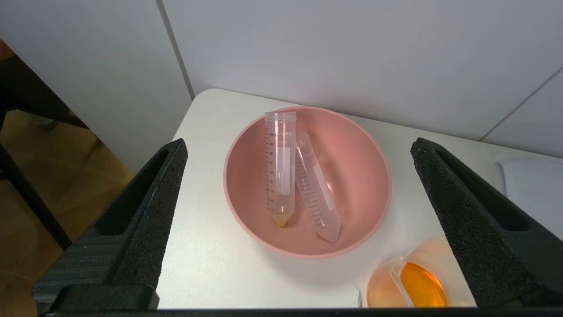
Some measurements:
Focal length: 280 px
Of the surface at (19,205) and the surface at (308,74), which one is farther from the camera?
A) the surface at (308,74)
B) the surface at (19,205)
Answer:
B
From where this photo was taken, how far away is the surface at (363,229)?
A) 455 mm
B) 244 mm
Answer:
B
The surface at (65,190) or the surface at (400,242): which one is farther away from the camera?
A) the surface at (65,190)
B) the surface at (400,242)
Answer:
A
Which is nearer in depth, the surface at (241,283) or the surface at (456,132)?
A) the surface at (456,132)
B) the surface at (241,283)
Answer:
B
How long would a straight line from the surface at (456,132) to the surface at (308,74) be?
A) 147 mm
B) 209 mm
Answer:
B
